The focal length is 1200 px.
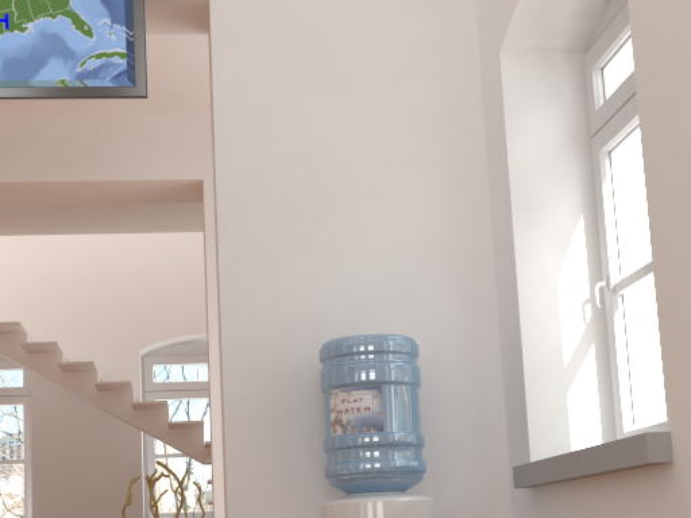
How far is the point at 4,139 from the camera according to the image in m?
7.29

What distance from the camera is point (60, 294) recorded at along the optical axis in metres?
11.0

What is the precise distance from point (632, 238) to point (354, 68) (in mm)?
1335

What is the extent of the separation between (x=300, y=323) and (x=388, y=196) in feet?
2.11

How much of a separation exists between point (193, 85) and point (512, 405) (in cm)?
319

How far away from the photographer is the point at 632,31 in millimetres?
3414

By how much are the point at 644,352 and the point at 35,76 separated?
2.61 meters

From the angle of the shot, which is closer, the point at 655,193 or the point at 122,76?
the point at 655,193

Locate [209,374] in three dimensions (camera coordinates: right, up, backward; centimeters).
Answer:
(-81, -69, -710)

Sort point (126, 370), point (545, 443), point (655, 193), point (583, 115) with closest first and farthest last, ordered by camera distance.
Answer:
point (655, 193), point (545, 443), point (583, 115), point (126, 370)

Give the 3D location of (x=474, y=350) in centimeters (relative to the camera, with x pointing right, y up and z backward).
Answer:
(52, -37, -481)

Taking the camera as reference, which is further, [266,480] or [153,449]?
[153,449]

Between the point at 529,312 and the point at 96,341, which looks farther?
the point at 96,341

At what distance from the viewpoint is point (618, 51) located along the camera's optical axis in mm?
4541

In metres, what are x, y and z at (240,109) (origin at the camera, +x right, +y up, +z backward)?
(-0.43, 0.60, -4.93)

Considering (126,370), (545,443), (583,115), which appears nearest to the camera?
(545,443)

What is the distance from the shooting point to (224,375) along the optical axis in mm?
4661

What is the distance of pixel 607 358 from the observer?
4557mm

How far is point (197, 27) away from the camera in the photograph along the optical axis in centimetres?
529

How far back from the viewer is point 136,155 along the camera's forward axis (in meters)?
7.37

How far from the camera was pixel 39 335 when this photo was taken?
35.9ft

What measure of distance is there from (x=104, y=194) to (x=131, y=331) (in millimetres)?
3657

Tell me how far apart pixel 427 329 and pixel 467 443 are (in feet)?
1.58
